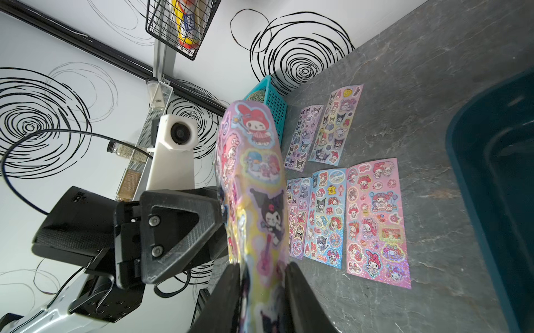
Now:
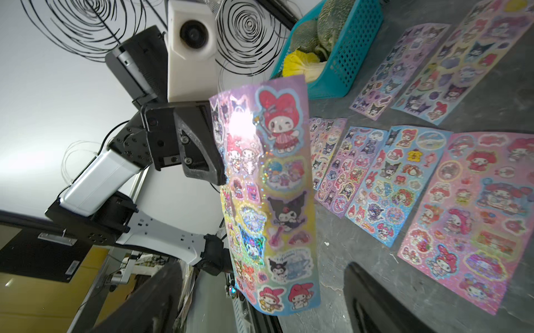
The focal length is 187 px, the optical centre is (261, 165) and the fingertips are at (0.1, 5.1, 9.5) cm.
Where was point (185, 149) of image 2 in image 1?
[154, 234]
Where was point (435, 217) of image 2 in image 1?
[357, 230]
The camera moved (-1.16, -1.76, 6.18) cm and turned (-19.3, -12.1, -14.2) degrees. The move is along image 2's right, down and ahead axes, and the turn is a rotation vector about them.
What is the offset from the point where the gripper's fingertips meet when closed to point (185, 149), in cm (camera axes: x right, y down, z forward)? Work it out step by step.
Same point in image 1: (154, 234)
Lens distortion: small, but non-square pixels can throw off triangulation
Depth by eye ≈ 17.7 cm
Right of the camera = (x − centre x) × depth / focal length = (185 − 261) × 17.7 / 187 = -7.2 cm
Down from the camera = (y − centre y) × depth / focal length = (149 − 165) × 17.7 / 187 = -1.5 cm
Offset = (right, down, depth) − fingertips = (-7.2, -1.5, 17.7) − (0.1, 5.1, 9.5) = (-7.3, -6.6, 8.2) cm
Would closing now pinch that exact spot? no
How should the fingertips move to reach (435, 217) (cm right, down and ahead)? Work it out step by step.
Same point in image 1: (357, 230)
Lens distortion: small, but non-square pixels can throw off triangulation
Depth by eye ≈ 23.2 cm
Right of the camera ≈ 21.7 cm
Down from the camera ≈ 6.0 cm
Offset = (right, down, depth) − fingertips = (21.7, 6.0, 23.2) − (0.1, 5.1, 9.5) = (21.6, 0.9, 13.7) cm
Would closing now pinch that exact spot? no
